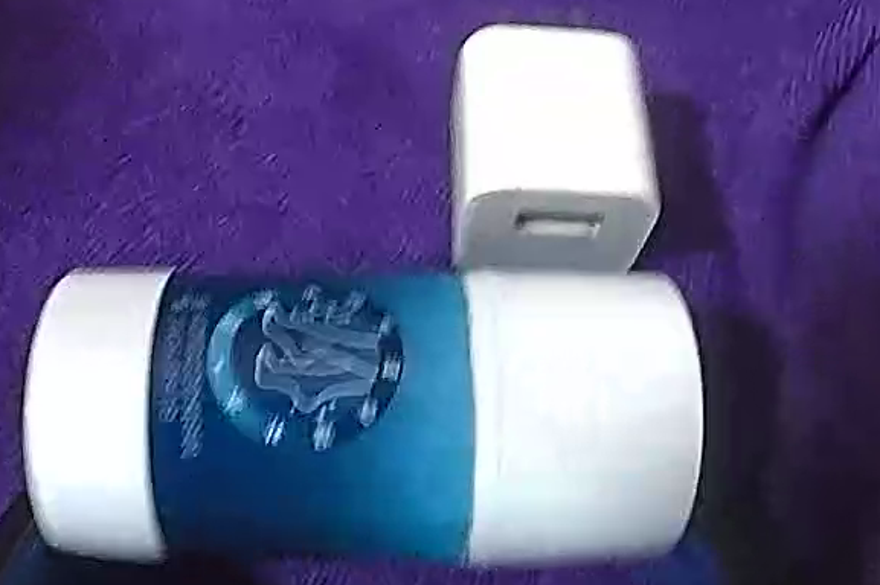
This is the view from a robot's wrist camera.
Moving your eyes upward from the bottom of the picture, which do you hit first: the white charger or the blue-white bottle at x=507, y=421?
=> The blue-white bottle
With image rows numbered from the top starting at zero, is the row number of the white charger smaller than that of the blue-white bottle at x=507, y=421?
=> Yes
